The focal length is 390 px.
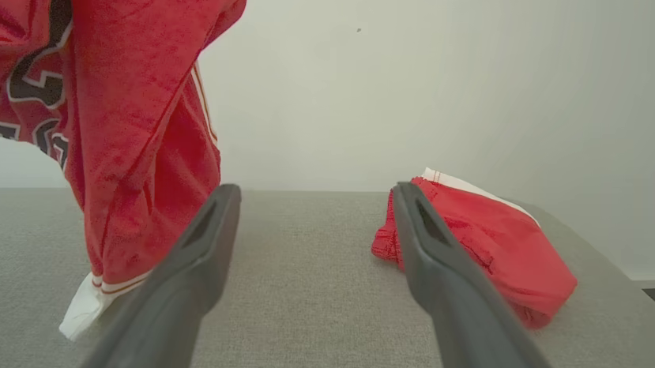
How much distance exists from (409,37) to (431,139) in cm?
16.4

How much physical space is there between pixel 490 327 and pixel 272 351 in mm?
239

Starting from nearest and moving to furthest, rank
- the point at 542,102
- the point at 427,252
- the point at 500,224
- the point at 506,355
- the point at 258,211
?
the point at 506,355 → the point at 427,252 → the point at 500,224 → the point at 258,211 → the point at 542,102

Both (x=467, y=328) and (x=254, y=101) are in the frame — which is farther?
(x=254, y=101)

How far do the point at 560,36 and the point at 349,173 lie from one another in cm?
39.0

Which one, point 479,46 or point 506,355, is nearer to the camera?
point 506,355

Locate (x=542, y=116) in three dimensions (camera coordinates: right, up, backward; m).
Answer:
(0.351, 0.111, -0.633)

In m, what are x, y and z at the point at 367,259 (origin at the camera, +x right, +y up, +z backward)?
(0.038, -0.073, -0.383)

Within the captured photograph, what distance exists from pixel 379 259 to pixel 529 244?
134 mm

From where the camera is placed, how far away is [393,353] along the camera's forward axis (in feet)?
0.90

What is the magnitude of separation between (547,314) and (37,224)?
1.803 ft

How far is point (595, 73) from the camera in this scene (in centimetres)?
61.3

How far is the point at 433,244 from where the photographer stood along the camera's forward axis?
0.09 meters

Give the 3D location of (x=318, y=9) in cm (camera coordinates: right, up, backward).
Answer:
(-1.5, 25.9, -57.4)

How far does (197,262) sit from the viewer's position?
9.5 centimetres

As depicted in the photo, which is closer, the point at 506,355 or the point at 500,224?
the point at 506,355

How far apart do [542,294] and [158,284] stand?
27.5cm

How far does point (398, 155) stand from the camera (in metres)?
0.65

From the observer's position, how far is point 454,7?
22.73 inches

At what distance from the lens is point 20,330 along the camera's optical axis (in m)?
0.30

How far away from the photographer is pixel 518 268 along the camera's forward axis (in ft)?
0.95

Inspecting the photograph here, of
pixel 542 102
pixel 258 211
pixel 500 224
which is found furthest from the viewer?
pixel 542 102

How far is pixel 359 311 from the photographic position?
1.031ft
